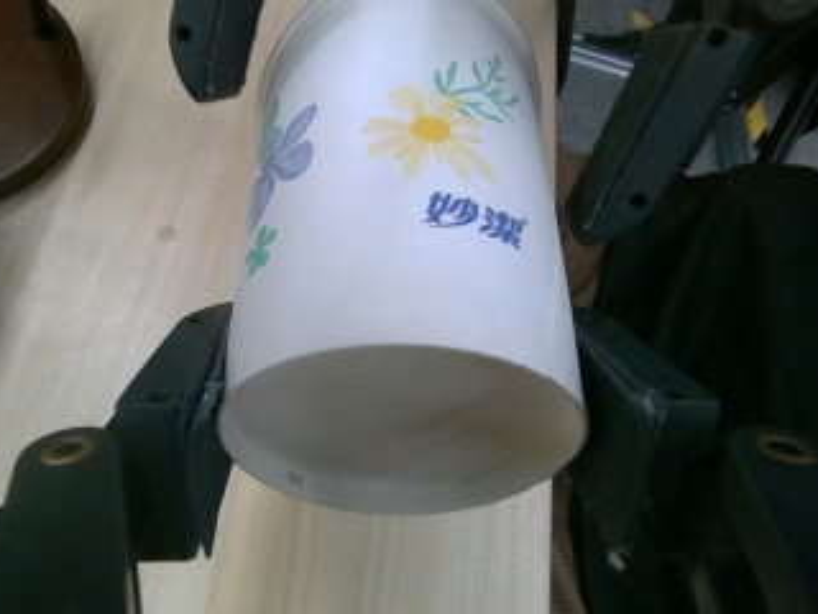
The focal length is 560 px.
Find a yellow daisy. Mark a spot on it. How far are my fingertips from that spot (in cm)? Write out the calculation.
Where the fingertips would meet: pixel (385, 344), depth: about 11.4 cm
Yellow daisy: pixel (423, 134), depth: about 7.2 cm
Ahead = object depth - fingertip depth = 7.2 - 11.4 = -4.2 cm
Right of the fingertips: about 0.2 cm
Down from the fingertips: about -3.0 cm
Total distance = sqrt(ahead^2 + right^2 + down^2) = sqrt((-4.2)^2 + 0.2^2 + (-3.0)^2) = 5.2 cm
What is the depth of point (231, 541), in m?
0.164
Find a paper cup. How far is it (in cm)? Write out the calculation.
Position in the image: (402, 410)
Edge pixels: (244, 257), (561, 257)
Apparent size = 561 - 244 = 317 px
Real size: about 4.3 cm
Distance from the camera = focal length * real size / apparent size = 560 * 4.3 / 317 = 7.6 cm
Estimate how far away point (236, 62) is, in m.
0.108
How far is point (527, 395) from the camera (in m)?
0.066
